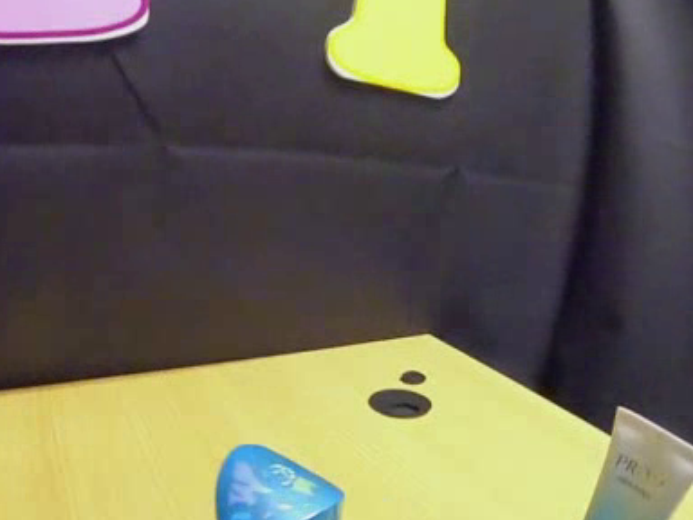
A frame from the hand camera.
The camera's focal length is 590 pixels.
Does the camera see the surface at (x=35, y=289) at a greater distance than the surface at (x=538, y=65)? Return a boolean.
False
Depth estimate for the surface at (x=49, y=381), please.
Along the camera's viewing axis, the surface at (x=49, y=381) is 17.9 inches out.
Seen from the camera, which is farther off, the surface at (x=96, y=367) or the surface at (x=432, y=282)?
Between the surface at (x=96, y=367) and the surface at (x=432, y=282), the object deeper in the scene is the surface at (x=432, y=282).
What's the z-distance of the surface at (x=376, y=107) from the camera?
The camera is separated from the surface at (x=376, y=107) by 20.5 inches.
